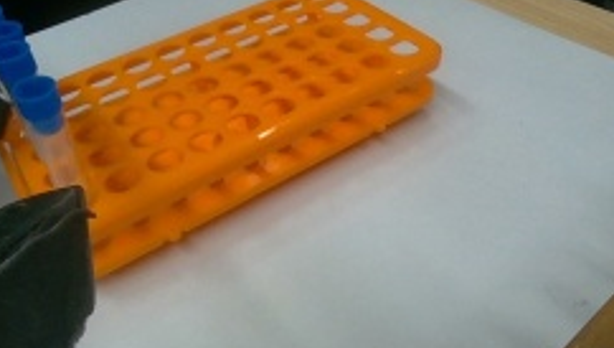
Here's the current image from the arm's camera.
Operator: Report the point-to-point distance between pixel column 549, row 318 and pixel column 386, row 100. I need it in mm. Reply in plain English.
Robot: The segment joining pixel column 549, row 318 and pixel column 386, row 100 has a length of 154 mm.
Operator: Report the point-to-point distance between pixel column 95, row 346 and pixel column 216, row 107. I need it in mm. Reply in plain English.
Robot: The segment joining pixel column 95, row 346 and pixel column 216, row 107 has a length of 136 mm.
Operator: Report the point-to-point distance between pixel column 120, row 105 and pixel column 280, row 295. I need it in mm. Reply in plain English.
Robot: The segment joining pixel column 120, row 105 and pixel column 280, row 295 has a length of 139 mm.
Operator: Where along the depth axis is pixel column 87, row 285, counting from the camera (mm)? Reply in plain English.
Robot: In camera coordinates, pixel column 87, row 285 has a depth of 82 mm.
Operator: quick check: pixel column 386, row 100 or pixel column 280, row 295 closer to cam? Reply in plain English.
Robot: Comparing pixel column 386, row 100 and pixel column 280, row 295, the smaller distance from the camera belongs to pixel column 280, row 295.
